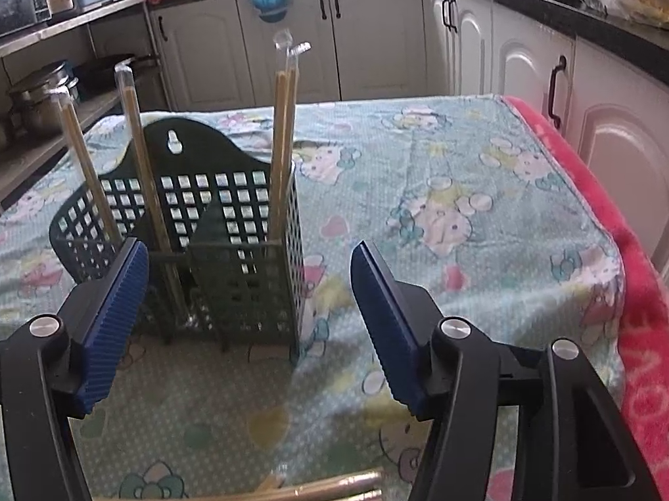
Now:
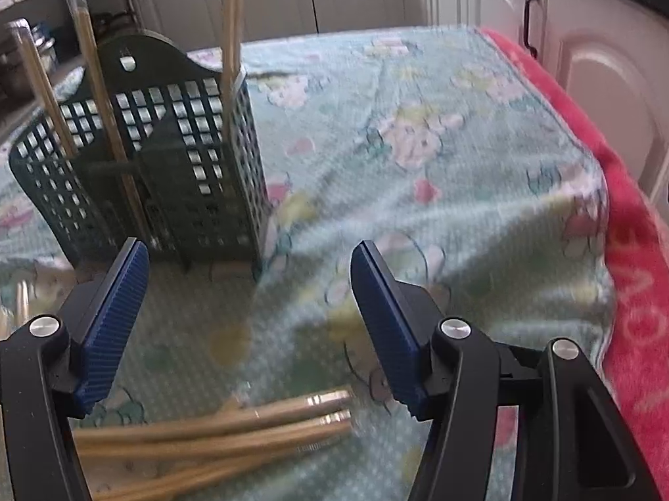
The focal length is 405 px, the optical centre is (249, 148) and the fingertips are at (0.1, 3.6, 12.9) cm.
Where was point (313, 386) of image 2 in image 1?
[348, 468]
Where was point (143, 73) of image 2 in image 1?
[190, 158]
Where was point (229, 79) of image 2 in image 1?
[279, 175]
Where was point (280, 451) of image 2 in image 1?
out of view
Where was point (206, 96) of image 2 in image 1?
[253, 186]
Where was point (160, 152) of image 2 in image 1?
[208, 247]
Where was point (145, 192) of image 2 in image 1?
[189, 277]
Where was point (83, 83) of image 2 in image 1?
[126, 160]
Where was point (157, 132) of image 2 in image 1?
[202, 220]
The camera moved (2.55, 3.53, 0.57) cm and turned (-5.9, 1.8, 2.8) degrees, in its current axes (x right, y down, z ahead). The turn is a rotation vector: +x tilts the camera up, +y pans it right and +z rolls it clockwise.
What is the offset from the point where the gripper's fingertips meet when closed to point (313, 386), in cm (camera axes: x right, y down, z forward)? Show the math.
Match in image 1: (348, 468)
Lens distortion: too large to triangulate
Depth by eye ≈ 19.3 cm
Right of the camera ≈ 3.5 cm
Down from the camera ≈ 13.2 cm
Offset = (right, down, depth) - fingertips = (3.5, 13.2, 19.3) - (0.1, 3.6, 12.9) = (3.4, 9.6, 6.4) cm
Would closing now pinch that exact spot? no
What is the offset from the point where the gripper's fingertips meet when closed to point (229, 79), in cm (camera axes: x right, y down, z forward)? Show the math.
Match in image 1: (279, 175)
Lens distortion: small
With the camera's turn undone = (279, 175) rotated by (5.9, -1.8, -2.8) degrees = (266, 132)
Disparity in y = 132 - 79 = 53 px
Pixels from centre = 132 - 148 = -16 px
Depth = (focal length · move down - pixels from centre · move ahead) / disparity = (405 · 3.53 - (-16) · 0.57) / 53 = (1429.65 - (-9.12)) / 53 = 1438.77 / 53 = 27.1 cm
Right of the camera = (x - centre x) · depth / focal length = (229 - 249) · 27.1 / 405 = -1.3 cm
Down from the camera = (y - centre y) · depth / focal length = (79 - 148) · 27.1 / 405 = -4.6 cm
Offset = (right, down, depth) - fingertips = (-1.3, -4.6, 27.1) - (0.1, 3.6, 12.9) = (-1.4, -8.2, 14.2) cm
Would closing now pinch that exact spot? no
